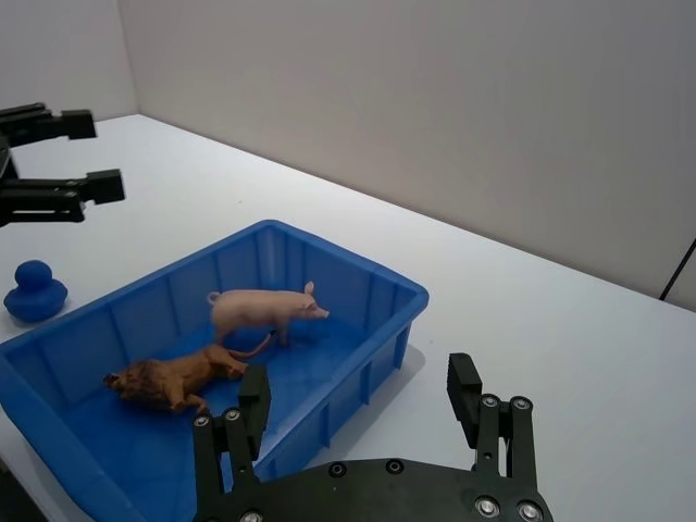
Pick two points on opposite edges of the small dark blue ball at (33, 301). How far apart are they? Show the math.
True size ≈ 5.2 cm
Opposite edges: (25, 323), (49, 266)
Apparent size = √((49 - 25)² + (323 - 266)²) = 62 px
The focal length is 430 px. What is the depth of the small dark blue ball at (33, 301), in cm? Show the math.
Depth = focal length · true size / apparent size = 430 · 5.2 / 62 = 36.1 cm
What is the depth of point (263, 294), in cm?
34.7
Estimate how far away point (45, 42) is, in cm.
70.5
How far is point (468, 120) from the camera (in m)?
0.495
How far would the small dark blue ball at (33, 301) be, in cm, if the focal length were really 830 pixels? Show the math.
Depth = focal length · true size / apparent size = 830 · 5.2 / 62 = 69.6 cm
